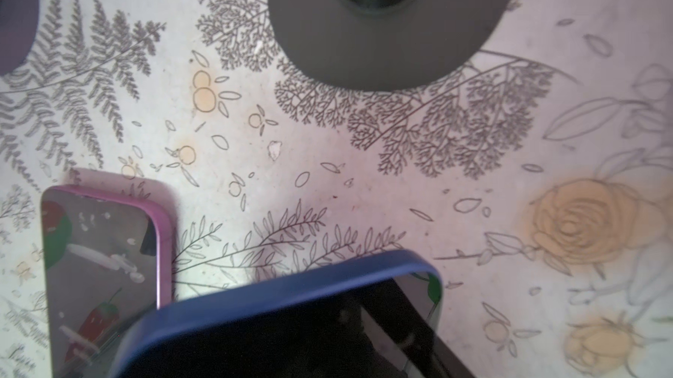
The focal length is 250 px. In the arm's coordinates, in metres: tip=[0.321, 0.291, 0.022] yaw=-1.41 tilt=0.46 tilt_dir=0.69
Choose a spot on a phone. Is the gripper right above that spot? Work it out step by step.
Phone: at (107, 233)
Where the gripper would land: (312, 305)
Error right in the picture ≈ -0.092 m
Error up in the picture ≈ 0.026 m
Picture right, in the arm's axes = (cos(yaw), sin(yaw)) = (cos(-1.41), sin(-1.41)) = (0.160, -0.987)
Picture up, in the arm's axes = (-sin(yaw), cos(yaw)) = (0.987, 0.160)
Move = error right × picture right + error up × picture up = -0.092 × (0.160, -0.987) + 0.026 × (0.987, 0.160) = (0.011, 0.095) m
Target = tip + move = (0.321, 0.291) + (0.011, 0.095) = (0.332, 0.386) m
Distance to move = √(0.011² + 0.095²) = 0.096 m
Lined up (within 0.02 m)? 0.096 ≥ 0.02, so no
